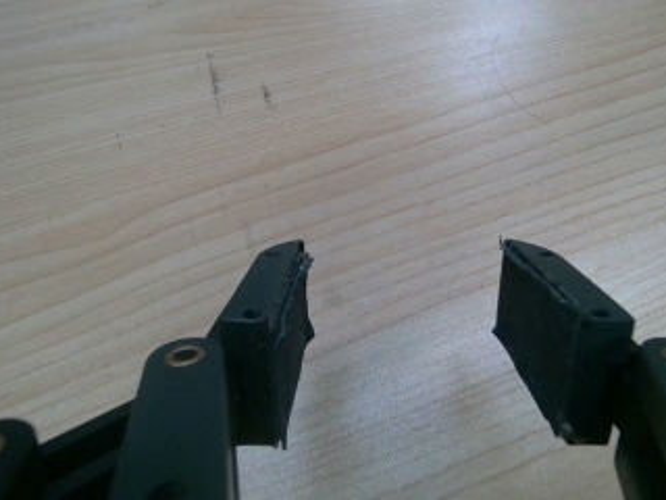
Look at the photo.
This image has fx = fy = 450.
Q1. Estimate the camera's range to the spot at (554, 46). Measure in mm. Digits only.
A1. 195

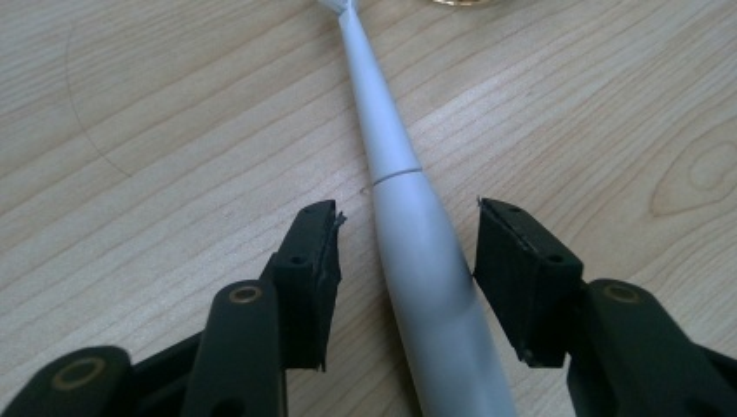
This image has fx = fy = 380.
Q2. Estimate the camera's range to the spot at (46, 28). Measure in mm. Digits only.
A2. 126

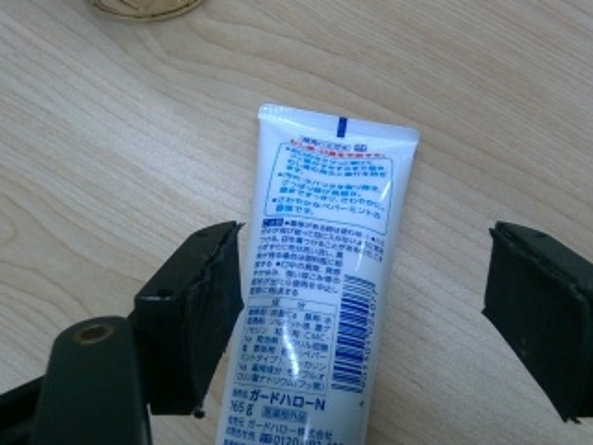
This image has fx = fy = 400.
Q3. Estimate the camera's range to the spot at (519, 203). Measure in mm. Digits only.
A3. 150

